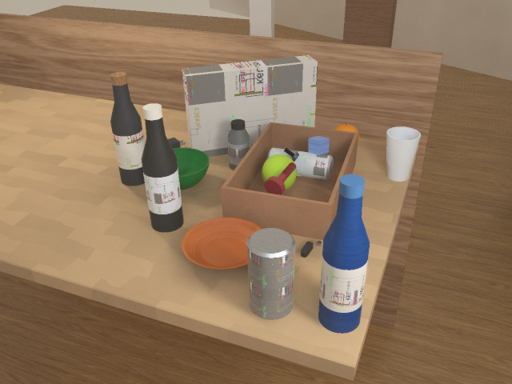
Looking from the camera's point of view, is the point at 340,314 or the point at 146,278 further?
the point at 146,278

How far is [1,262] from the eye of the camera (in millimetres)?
860

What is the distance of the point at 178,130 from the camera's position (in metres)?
1.297

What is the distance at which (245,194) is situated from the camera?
893mm

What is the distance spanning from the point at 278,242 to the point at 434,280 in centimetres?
141.4

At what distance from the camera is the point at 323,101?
1.399 m

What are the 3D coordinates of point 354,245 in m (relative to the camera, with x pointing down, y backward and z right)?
(0.067, -0.632, 0.123)

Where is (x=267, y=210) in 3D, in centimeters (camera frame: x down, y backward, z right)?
(3.3, -89.6, 2.1)

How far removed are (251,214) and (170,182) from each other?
15.6cm

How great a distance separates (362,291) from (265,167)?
384 millimetres

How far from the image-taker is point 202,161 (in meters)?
1.079

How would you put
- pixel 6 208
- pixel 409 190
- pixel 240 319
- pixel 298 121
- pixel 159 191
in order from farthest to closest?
pixel 409 190
pixel 298 121
pixel 6 208
pixel 159 191
pixel 240 319

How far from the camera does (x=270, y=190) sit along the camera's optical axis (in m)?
0.939

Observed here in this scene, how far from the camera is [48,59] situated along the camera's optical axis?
170.2cm

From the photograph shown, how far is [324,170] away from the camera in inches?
40.50

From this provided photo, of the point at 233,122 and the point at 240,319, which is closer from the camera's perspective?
the point at 240,319

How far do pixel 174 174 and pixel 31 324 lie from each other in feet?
3.945

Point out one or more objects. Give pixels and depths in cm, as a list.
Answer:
- can [271, 273]: 68.0 cm
